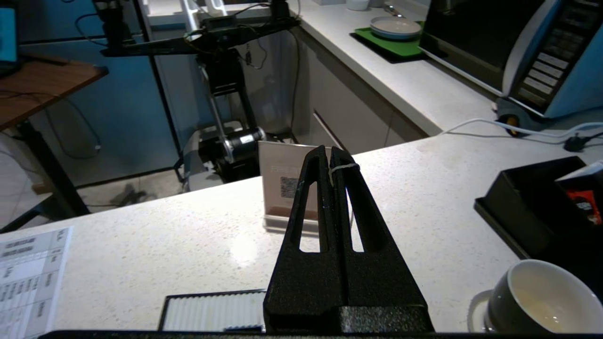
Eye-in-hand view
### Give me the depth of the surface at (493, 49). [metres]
0.790 m

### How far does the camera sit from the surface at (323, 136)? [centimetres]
151.7 cm

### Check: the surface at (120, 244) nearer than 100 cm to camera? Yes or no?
yes

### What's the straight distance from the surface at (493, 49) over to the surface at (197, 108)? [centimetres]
143.1 cm

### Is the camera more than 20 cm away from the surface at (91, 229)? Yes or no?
yes

